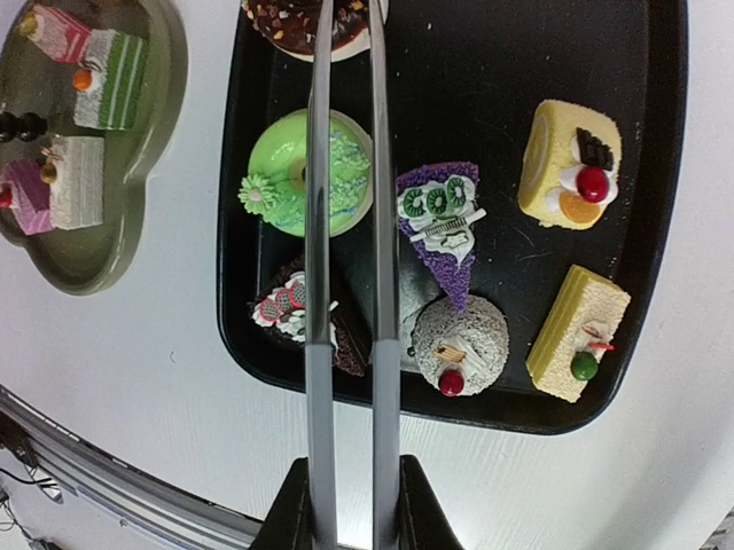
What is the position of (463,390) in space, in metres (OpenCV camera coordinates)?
(0.056, 0.061, 0.200)

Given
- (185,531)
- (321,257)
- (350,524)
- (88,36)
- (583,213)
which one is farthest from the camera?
(185,531)

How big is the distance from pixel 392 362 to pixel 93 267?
281 mm

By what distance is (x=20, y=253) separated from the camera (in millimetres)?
296

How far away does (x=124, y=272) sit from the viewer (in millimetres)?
264

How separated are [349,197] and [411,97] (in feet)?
0.218

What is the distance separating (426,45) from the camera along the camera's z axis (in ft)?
0.602

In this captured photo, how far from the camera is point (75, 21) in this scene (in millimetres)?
197

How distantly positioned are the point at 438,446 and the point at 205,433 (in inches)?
7.31

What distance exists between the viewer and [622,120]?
0.170 m

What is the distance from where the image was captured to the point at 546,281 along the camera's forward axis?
203 millimetres

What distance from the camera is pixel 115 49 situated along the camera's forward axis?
18.4 cm

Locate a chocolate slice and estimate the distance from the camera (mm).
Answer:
(281, 309), 197 mm

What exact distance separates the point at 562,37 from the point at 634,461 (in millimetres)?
286

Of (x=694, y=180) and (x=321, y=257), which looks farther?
(x=694, y=180)

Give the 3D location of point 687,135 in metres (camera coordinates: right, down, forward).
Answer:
(0.189, -0.081, 0.162)

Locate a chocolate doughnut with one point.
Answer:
(286, 29)

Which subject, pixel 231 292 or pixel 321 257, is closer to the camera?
pixel 321 257

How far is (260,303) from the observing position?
0.672 ft
